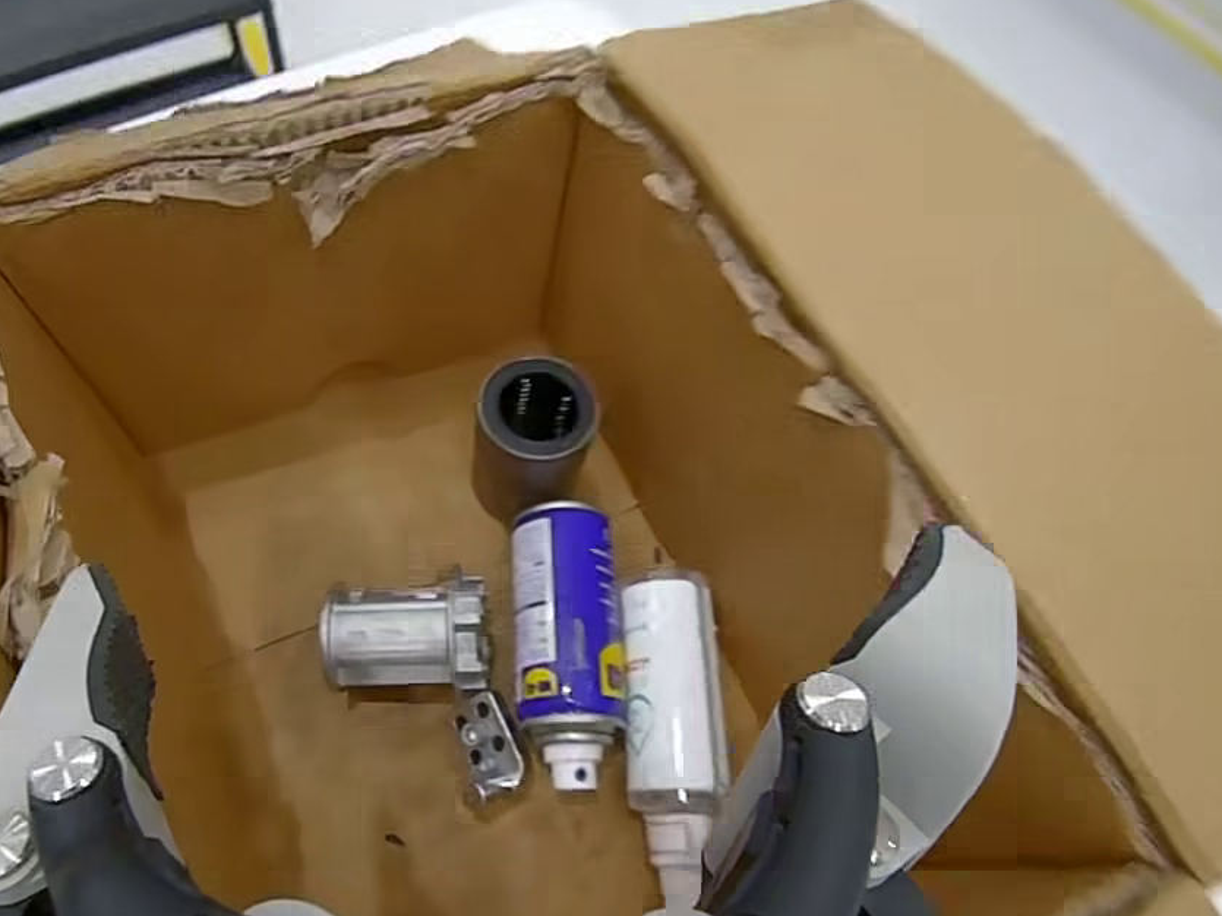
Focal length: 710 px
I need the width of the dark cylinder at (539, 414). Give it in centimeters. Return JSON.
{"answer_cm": 4.6}
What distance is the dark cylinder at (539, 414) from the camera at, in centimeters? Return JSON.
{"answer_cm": 32.0}
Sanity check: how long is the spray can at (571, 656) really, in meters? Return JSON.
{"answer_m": 0.113}
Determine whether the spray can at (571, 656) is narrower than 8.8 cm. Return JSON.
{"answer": true}
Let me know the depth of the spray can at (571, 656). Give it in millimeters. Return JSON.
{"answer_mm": 273}
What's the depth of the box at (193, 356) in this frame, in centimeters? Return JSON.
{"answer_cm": 30.2}
